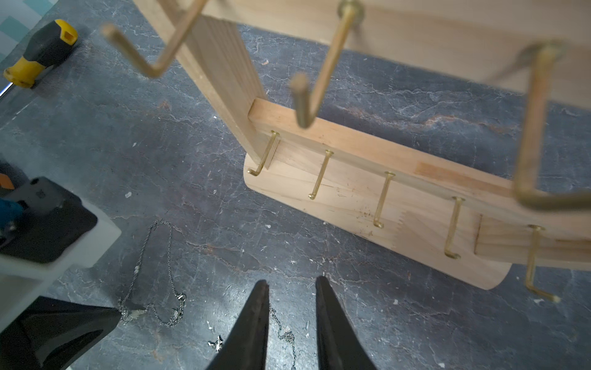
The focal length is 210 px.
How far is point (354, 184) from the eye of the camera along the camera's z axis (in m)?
0.208

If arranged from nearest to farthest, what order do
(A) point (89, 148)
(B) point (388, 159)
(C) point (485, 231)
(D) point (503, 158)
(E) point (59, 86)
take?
1. (B) point (388, 159)
2. (C) point (485, 231)
3. (D) point (503, 158)
4. (A) point (89, 148)
5. (E) point (59, 86)

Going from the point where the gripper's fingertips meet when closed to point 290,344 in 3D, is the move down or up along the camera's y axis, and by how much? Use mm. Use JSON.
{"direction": "down", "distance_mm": 92}

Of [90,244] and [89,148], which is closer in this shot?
[90,244]

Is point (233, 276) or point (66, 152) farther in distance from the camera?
point (66, 152)

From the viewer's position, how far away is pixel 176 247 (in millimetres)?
225

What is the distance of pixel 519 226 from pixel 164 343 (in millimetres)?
315

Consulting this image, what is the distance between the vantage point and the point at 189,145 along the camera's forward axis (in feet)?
0.829

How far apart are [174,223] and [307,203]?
151 millimetres

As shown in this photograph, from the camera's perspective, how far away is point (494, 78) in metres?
0.062

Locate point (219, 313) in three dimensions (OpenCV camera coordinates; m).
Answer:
(-0.070, 0.124, 0.204)

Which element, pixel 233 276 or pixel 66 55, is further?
pixel 66 55

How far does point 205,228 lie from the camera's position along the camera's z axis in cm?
22.6

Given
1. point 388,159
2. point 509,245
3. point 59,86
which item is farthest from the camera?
point 59,86

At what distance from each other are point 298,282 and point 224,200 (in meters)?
0.112

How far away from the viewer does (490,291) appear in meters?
0.184

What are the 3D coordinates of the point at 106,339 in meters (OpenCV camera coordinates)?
(-0.188, 0.153, 0.211)

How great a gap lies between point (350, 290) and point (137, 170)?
27.3 centimetres

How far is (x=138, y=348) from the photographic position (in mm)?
206

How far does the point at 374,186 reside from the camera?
0.672ft

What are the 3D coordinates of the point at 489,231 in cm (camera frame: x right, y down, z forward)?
(16.8, 4.1, 17.5)

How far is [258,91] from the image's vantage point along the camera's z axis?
0.144m

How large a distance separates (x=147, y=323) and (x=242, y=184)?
0.529 ft

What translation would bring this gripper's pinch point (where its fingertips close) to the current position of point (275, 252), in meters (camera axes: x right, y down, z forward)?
(-0.016, 0.020, 0.117)

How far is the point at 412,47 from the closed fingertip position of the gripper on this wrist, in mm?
101

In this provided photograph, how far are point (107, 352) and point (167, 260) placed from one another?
0.097 meters

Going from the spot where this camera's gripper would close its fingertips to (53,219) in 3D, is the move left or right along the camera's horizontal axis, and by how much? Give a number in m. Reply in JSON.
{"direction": "left", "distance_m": 0.129}
